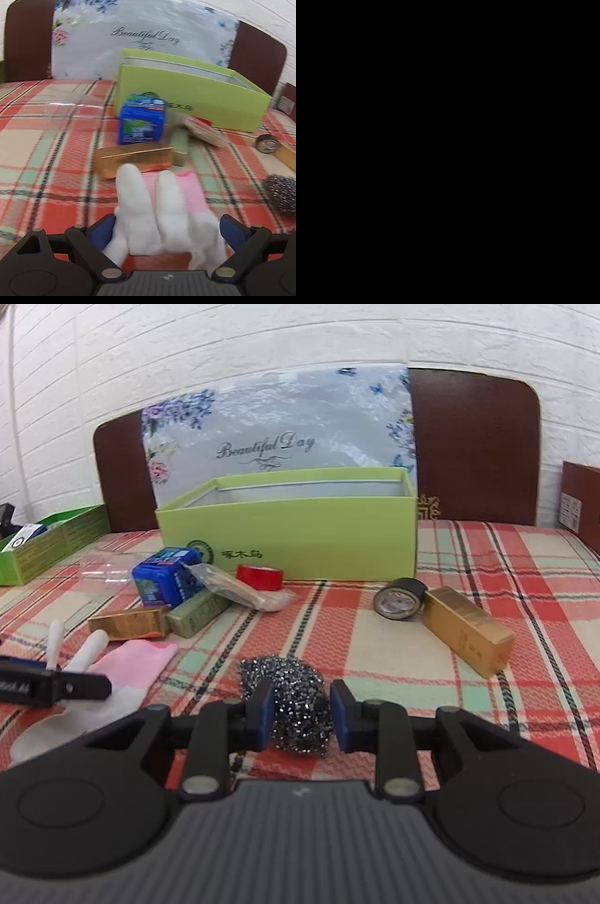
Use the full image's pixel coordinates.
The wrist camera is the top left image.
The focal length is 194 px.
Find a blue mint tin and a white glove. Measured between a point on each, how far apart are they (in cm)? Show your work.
Blue mint tin: at (142, 122), depth: about 21.5 cm
White glove: at (160, 217), depth: about 13.9 cm
Difference across the image: about 9.2 cm
Depth difference = 21.5 - 13.9 = 7.6 cm
Distance = sqrt(difference across the image^2 + depth difference^2) = sqrt(9.2^2 + 7.6^2) = 11.9 cm
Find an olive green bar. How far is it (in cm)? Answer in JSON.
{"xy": [180, 147], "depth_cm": 22.5}
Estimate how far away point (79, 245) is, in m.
0.075
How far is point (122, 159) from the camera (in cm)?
18.4
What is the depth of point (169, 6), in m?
0.344
